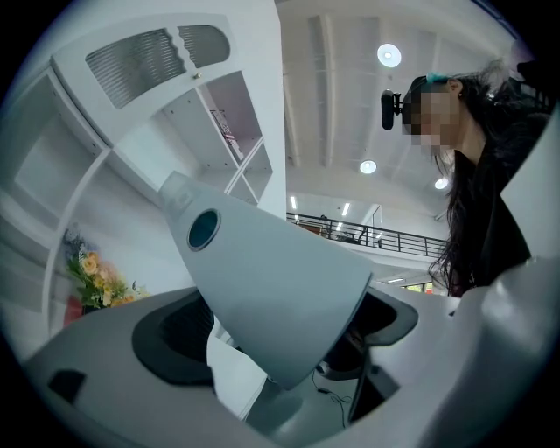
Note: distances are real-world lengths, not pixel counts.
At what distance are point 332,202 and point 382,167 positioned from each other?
264.6 centimetres

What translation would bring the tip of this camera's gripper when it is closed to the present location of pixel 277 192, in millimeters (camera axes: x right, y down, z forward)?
(-58, -492, 1789)

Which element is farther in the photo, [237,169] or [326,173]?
[326,173]

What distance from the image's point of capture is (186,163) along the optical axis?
0.56 m

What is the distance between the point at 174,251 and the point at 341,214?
21.887 ft

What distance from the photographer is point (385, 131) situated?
323.0 centimetres

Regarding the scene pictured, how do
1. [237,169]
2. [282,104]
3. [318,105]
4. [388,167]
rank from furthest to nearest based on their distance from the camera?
[388,167] > [318,105] > [282,104] > [237,169]

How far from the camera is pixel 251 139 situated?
0.76 meters

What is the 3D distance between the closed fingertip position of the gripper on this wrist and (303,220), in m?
5.14

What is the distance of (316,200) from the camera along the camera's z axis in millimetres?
6046

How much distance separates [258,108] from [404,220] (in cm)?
624.9

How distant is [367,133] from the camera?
3.58m

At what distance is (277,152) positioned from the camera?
1682mm

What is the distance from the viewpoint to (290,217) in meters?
5.48

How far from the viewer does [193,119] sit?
0.40m

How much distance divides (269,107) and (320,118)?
376.6 centimetres

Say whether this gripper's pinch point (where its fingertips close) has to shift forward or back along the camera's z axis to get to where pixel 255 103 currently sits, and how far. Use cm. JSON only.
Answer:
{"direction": "forward", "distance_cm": 86.3}

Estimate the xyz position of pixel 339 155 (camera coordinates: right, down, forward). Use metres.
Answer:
(2.320, -2.685, 4.738)

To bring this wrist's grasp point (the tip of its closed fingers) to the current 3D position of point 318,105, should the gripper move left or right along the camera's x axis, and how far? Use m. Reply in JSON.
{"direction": "right", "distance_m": 1.235}

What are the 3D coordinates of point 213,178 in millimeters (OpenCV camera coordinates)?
(-361, -234, 637)

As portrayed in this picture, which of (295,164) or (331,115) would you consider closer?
(331,115)

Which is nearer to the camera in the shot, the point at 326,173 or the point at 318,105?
the point at 318,105

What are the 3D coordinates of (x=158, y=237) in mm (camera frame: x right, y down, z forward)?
(-583, 74, 495)

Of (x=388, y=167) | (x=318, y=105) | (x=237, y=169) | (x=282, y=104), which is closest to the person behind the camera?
(x=237, y=169)

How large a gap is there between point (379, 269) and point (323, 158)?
479.8 centimetres

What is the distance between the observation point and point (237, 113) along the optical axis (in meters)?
0.64

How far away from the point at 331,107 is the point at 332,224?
13.558 ft
